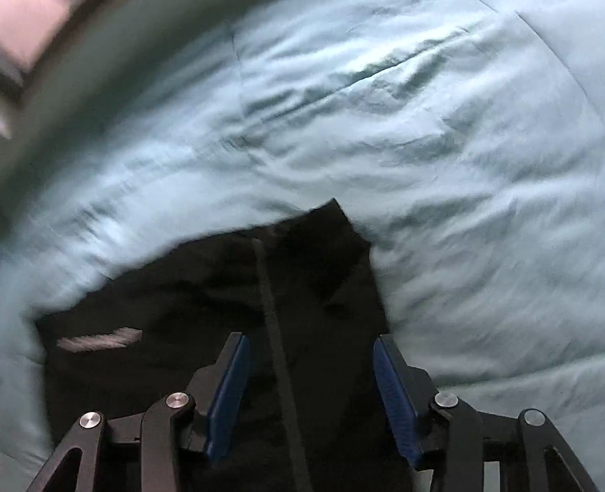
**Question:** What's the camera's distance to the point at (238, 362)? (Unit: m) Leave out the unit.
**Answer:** 0.088

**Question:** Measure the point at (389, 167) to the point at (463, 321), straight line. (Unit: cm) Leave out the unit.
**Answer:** 14.9

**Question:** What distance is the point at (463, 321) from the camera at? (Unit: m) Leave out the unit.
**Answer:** 0.200

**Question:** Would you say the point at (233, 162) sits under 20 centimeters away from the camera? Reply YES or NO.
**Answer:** NO.

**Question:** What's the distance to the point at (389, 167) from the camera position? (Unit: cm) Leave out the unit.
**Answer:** 27.0

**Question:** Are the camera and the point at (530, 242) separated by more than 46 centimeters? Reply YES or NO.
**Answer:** NO.

